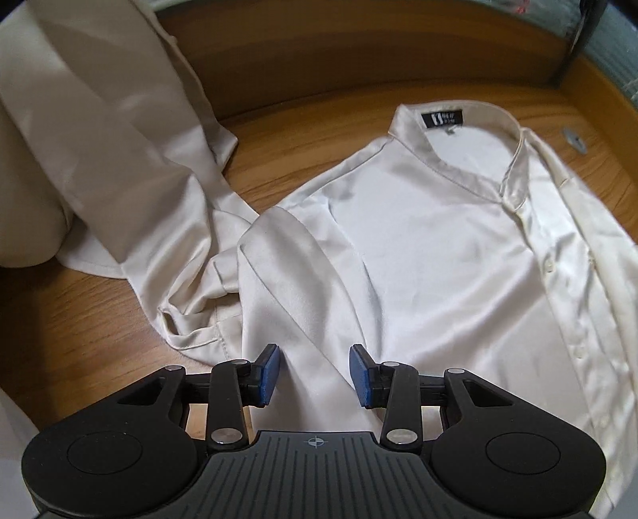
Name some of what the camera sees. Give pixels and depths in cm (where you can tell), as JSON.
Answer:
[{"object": "beige garment", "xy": [99, 139], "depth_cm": 11.4}, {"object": "black label", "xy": [443, 119], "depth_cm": 24.1}, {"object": "metal grommet", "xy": [574, 139]}, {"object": "white button-up shirt", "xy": [438, 260], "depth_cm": 18.2}, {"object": "wooden table", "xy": [80, 339], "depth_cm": 15.8}]

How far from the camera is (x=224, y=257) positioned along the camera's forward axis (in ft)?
0.53

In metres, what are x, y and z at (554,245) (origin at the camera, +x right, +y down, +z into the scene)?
(0.196, -0.023, 0.193)

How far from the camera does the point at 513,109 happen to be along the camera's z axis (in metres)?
0.28

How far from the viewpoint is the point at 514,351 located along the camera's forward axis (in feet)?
0.53

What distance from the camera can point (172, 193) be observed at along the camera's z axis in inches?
6.39

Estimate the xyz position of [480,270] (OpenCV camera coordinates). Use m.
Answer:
(0.107, -0.002, 0.180)

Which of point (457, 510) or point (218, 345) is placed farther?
point (218, 345)

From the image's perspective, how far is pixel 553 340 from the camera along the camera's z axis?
165mm

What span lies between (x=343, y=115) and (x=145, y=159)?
175 mm

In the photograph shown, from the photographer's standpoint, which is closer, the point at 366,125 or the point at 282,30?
the point at 282,30

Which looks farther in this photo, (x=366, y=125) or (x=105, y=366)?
(x=366, y=125)

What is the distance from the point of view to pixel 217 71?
0.18 meters

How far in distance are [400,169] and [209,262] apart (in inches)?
5.88

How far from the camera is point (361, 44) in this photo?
0.707 feet

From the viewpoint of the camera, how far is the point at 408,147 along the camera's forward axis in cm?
21.1

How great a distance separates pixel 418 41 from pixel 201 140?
9.65 inches

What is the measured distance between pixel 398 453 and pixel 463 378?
40mm
